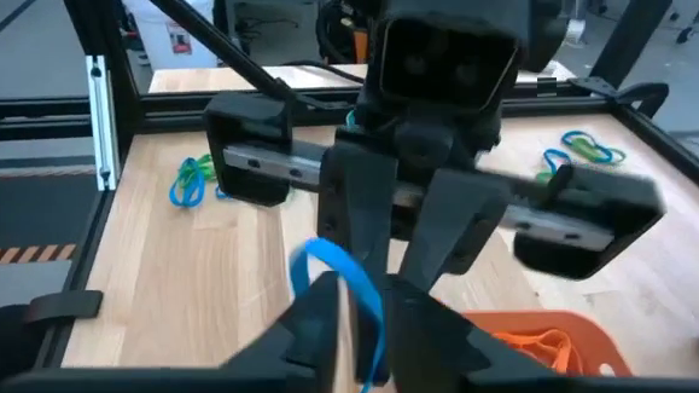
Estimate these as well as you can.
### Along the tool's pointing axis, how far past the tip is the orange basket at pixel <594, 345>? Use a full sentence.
Measured along the approach axis, the fingertips are short of the orange basket at pixel <594, 345> by 141 mm.

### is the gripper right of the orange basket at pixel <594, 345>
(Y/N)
N

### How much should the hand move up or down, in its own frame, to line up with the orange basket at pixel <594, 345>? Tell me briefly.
You'd move 132 mm down.

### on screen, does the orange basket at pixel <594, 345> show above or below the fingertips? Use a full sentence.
In the photo, the orange basket at pixel <594, 345> is below the fingertips.

